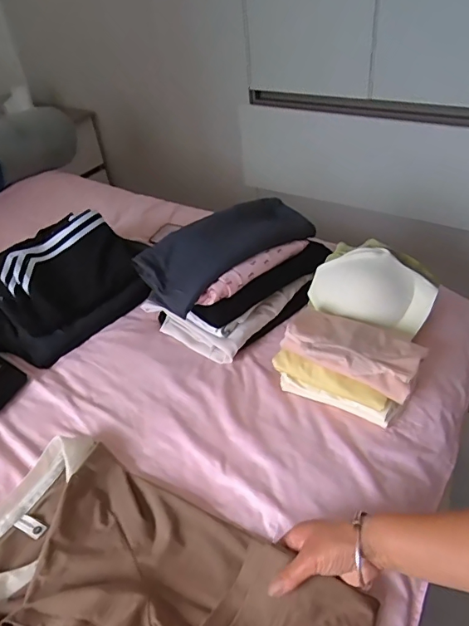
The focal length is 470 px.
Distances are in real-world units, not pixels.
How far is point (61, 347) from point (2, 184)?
2.510ft

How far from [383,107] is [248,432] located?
113.9 centimetres

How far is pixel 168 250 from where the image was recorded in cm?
78.4

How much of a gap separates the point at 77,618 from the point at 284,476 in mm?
275

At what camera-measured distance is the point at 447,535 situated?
422mm

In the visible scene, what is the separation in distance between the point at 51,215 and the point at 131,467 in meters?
0.802

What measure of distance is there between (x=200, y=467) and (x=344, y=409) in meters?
0.219

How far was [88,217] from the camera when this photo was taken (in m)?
0.915

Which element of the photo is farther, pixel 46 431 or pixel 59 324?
pixel 59 324

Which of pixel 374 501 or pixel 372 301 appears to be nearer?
pixel 374 501

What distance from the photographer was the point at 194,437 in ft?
2.155

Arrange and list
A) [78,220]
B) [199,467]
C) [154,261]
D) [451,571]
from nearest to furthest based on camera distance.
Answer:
1. [451,571]
2. [199,467]
3. [154,261]
4. [78,220]

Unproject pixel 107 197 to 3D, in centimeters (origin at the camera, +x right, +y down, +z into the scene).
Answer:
(-34.8, -31.8, 128.6)

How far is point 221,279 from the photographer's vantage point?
0.741 m

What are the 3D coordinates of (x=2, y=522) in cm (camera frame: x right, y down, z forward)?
(-28.2, 25.5, 57.1)

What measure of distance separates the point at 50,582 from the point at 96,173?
2.074 m

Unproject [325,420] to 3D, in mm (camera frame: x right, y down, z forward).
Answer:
(130, 153, 664)

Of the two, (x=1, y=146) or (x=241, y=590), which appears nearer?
(x=241, y=590)

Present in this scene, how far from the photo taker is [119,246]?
3.035ft

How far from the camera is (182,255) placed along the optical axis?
785mm

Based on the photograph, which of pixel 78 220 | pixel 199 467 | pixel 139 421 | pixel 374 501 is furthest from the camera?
pixel 78 220

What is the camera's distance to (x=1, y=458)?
2.161 ft

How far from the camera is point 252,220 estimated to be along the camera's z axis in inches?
34.19
